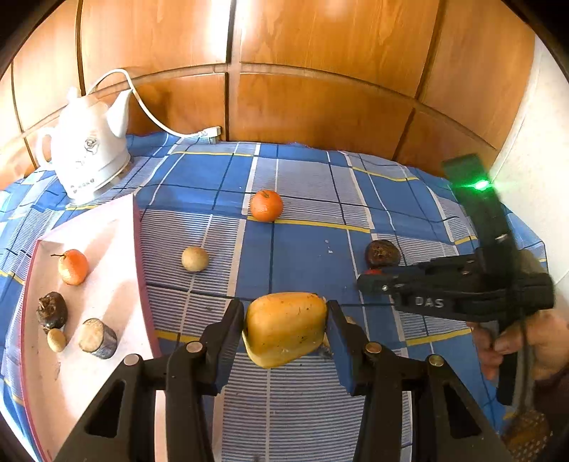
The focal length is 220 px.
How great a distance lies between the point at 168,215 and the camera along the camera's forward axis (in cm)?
24.8

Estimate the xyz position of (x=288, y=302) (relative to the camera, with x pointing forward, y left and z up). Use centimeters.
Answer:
(10.4, -0.3, -2.7)

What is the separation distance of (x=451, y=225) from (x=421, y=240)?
0.10 meters

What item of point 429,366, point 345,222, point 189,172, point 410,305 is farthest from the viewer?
point 189,172

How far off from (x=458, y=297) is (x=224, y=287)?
193 millimetres

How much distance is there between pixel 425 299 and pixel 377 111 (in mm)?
419

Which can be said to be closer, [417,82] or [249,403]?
[249,403]

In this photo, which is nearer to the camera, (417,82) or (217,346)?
(217,346)

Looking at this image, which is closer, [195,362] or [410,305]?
[195,362]

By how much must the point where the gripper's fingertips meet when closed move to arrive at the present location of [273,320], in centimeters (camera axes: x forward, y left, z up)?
(-3.2, 0.4, 0.1)

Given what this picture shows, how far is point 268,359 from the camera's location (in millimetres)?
100

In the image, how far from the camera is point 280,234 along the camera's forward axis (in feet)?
0.85

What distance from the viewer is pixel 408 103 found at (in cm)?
33.6

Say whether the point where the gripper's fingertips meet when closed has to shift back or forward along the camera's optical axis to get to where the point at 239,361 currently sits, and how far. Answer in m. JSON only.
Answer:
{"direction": "forward", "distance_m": 0.031}

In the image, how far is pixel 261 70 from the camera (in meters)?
0.31

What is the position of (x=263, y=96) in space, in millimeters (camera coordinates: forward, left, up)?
(350, 37, 294)

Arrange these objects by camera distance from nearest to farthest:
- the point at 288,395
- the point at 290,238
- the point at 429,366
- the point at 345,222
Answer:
the point at 429,366, the point at 288,395, the point at 290,238, the point at 345,222

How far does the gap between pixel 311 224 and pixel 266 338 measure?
198mm

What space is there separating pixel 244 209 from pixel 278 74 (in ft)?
0.92

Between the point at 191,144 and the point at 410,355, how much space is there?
1.602 feet

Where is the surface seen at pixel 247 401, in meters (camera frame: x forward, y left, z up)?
(0.140, 0.028, -0.121)

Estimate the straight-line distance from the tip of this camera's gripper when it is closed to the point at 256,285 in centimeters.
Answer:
8.4

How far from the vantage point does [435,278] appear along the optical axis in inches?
5.13

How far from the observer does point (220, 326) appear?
0.286ft

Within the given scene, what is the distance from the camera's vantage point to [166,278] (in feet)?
0.65

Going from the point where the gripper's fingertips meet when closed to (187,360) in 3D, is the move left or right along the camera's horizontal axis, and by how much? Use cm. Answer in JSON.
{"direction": "left", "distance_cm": 3.4}

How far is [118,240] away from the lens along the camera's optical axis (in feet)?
0.70
